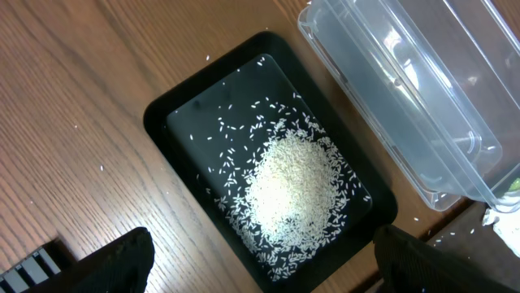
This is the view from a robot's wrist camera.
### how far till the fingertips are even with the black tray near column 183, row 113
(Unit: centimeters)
~23.5 cm

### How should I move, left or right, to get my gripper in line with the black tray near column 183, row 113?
left

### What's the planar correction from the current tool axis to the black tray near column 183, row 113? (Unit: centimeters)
9.6 cm left / 3.2 cm down

